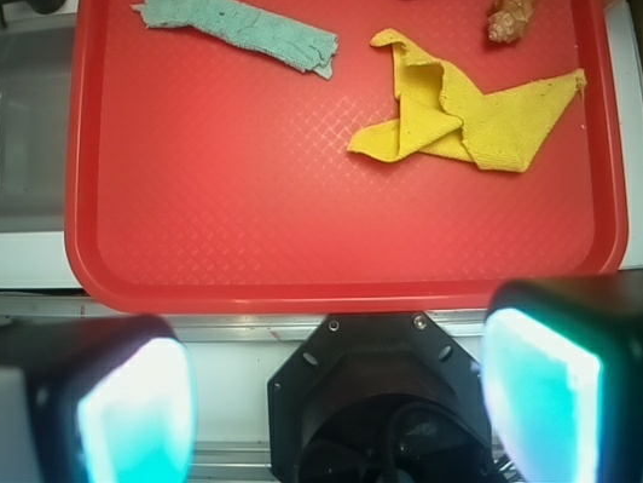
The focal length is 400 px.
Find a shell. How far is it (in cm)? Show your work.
Location: (513, 13)
Edge pixels: (496, 1), (530, 15)
Size in the image = sqrt((530 - 496)^2 + (15 - 1)^2) = 37 px
Real size: about 2.8 cm
Distance from the camera = focal length * real size / size in the image = 400 * 2.8 / 37 = 30.3 cm
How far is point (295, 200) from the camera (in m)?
0.29
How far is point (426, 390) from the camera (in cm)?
21.2
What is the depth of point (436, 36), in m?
0.31
